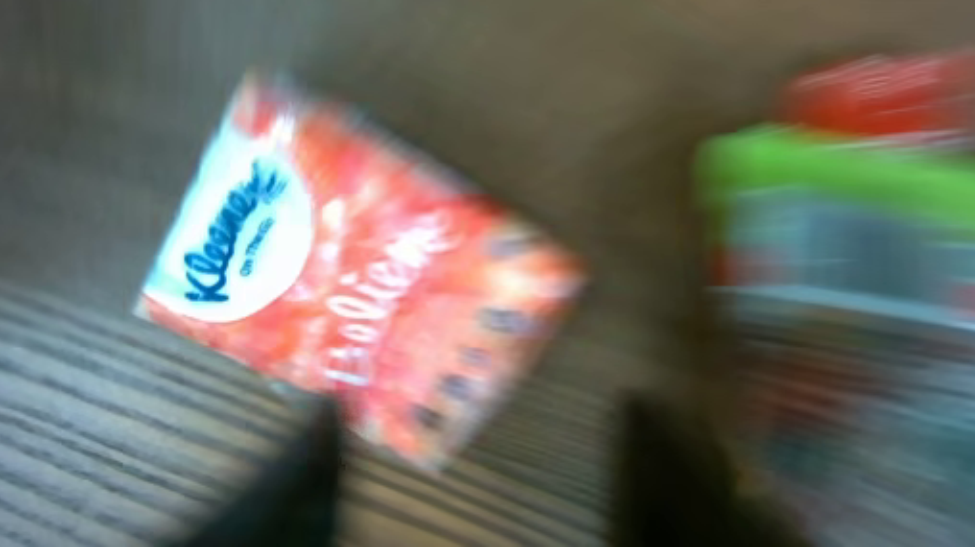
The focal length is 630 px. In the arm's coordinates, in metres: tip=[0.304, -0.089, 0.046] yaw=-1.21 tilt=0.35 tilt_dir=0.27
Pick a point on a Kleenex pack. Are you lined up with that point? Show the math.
Kleenex pack: pixel (357, 288)
Spot straight below the gripper: (483, 353)
Error right in the picture ≈ -0.025 m
Error up in the picture ≈ 0.013 m
Picture right, in the arm's axes = (cos(yaw), sin(yaw)) = (cos(-1.21), sin(-1.21)) = (0.353, -0.936)
Picture up, in the arm's axes = (-sin(yaw), cos(yaw)) = (0.936, 0.353)
Move = error right × picture right + error up × picture up = -0.025 × (0.353, -0.936) + 0.013 × (0.936, 0.353) = (0.003, 0.028) m
Target = tip + move = (0.304, -0.089) + (0.003, 0.028) = (0.307, -0.061) m
Length of the move = √(0.003² + 0.028²) = 0.028 m
Lined up (within 0.02 m)? 0.028 ≥ 0.02, so no
